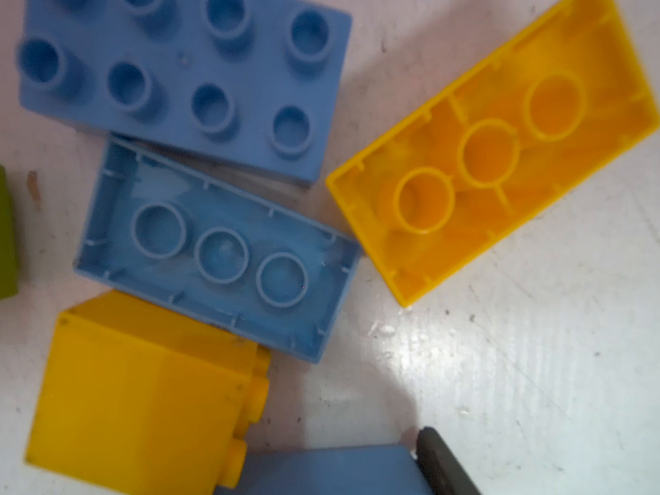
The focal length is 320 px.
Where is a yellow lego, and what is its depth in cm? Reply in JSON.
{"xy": [552, 106], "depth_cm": 6.8}
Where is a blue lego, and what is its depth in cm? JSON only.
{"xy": [186, 242], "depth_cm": 7.8}
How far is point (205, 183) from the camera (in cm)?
7.7
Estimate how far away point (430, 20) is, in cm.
8.2
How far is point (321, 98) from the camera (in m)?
0.07
